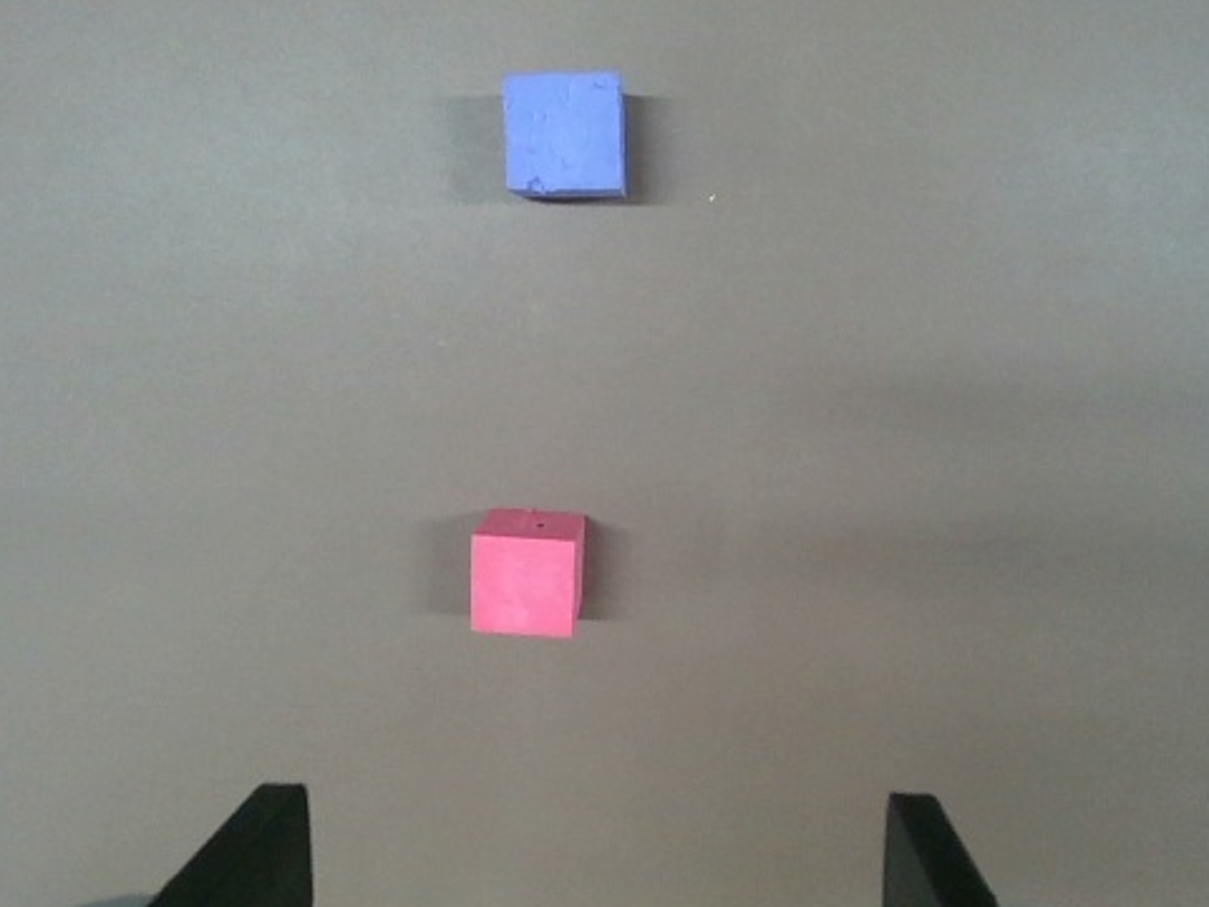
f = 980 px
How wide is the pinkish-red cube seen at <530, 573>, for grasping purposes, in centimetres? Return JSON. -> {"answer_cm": 7}
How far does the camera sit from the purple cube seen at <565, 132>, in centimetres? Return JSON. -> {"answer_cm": 51}
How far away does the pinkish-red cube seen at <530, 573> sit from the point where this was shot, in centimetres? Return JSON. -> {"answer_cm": 57}
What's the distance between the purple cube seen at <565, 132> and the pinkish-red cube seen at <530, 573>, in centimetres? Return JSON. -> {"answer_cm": 24}
